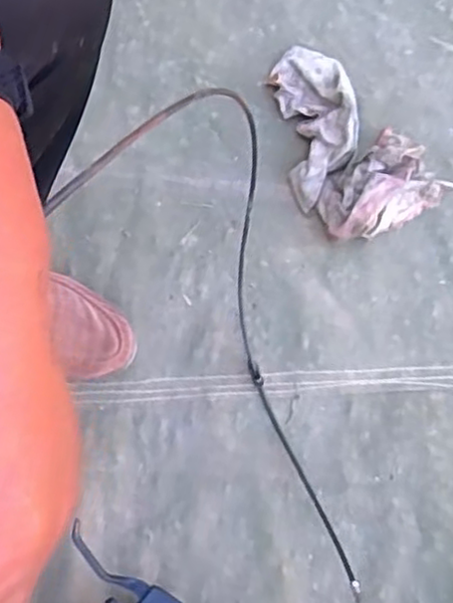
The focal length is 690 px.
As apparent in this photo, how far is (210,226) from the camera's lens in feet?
2.459

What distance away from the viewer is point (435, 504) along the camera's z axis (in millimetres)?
696

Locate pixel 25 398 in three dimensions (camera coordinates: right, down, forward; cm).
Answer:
(-6.3, 3.0, 21.4)

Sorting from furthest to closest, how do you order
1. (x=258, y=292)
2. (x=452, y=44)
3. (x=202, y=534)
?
(x=452, y=44) → (x=258, y=292) → (x=202, y=534)

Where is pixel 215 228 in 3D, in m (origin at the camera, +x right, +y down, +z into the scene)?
(-0.014, -0.082, 0.750)

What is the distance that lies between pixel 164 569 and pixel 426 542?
0.241m

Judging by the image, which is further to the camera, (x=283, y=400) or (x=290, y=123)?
(x=290, y=123)

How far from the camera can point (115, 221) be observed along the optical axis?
2.373ft

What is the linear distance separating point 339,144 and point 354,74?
0.121 m

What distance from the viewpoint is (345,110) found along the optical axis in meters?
0.779

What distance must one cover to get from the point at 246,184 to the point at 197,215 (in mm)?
64

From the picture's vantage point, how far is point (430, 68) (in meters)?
0.852

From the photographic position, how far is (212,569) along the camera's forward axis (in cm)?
64.9

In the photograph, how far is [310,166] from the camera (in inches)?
29.45

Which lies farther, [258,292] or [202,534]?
[258,292]

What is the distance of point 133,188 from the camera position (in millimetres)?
747

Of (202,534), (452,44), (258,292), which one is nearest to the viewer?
(202,534)

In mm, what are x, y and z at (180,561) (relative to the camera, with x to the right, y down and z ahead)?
(-45, 230, 648)

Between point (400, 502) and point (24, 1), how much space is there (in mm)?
566

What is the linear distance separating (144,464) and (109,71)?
1.463ft

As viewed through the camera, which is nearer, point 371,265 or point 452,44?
point 371,265

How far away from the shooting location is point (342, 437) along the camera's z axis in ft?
2.308

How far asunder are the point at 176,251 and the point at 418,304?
0.260 m
